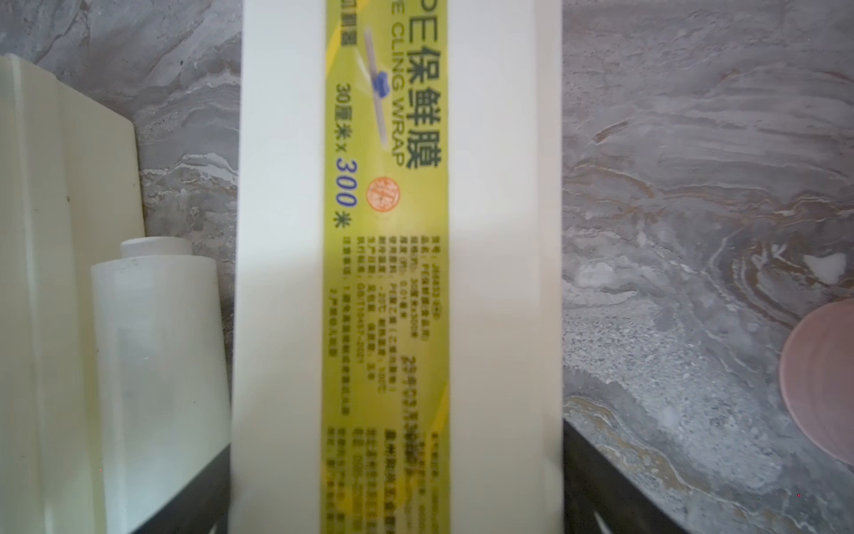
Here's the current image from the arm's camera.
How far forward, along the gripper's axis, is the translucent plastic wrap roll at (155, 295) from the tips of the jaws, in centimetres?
9.3 centimetres
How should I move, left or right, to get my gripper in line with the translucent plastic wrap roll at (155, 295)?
left
